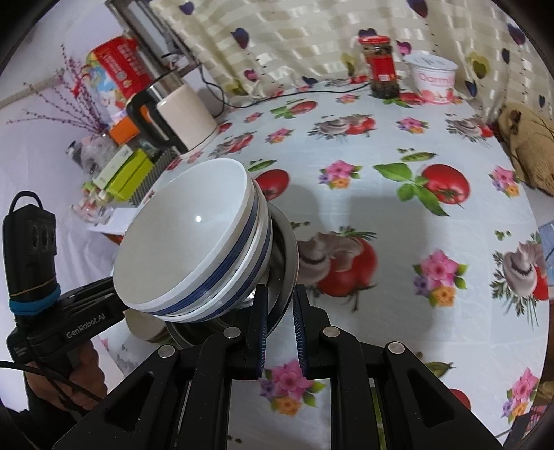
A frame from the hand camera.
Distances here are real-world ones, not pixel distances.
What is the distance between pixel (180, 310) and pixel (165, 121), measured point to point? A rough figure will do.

51 cm

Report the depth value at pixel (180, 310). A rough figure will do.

10 cm

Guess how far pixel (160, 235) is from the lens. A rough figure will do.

15 cm

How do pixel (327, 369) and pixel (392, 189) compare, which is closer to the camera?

pixel (327, 369)

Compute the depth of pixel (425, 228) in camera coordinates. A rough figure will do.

18 cm

